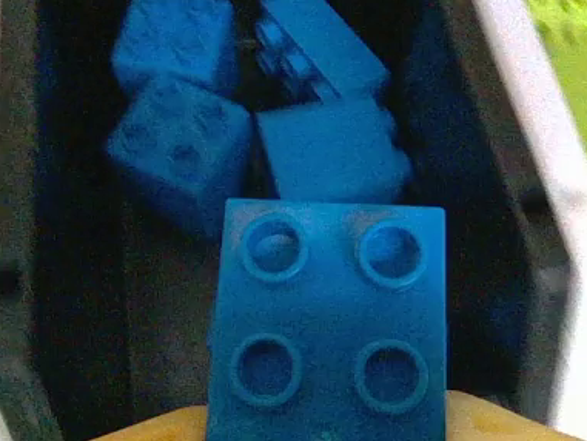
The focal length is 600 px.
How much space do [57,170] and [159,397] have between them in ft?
0.257

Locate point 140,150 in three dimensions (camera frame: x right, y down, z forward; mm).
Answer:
(-44, -20, 174)

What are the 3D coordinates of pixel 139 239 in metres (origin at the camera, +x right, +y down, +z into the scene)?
(-0.052, 0.006, 0.203)

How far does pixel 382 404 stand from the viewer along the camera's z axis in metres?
0.078

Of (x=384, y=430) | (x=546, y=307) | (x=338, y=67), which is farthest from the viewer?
(x=338, y=67)

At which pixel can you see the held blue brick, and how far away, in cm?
(325,372), 8.1 cm

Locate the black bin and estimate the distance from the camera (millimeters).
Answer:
[20, 241], 124 millimeters

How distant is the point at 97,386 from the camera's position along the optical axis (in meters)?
0.153

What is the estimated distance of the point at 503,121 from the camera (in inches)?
5.44

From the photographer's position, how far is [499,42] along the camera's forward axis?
0.480ft

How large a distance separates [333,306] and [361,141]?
10.9cm

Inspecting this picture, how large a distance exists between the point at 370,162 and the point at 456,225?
0.035m

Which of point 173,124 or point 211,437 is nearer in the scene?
point 211,437

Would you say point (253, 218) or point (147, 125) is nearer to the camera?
point (253, 218)

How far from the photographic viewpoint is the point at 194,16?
19.3 centimetres

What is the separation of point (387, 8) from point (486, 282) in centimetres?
10.1

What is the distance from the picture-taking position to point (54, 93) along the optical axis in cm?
15.1

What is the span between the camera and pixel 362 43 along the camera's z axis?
199mm

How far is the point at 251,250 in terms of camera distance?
85mm
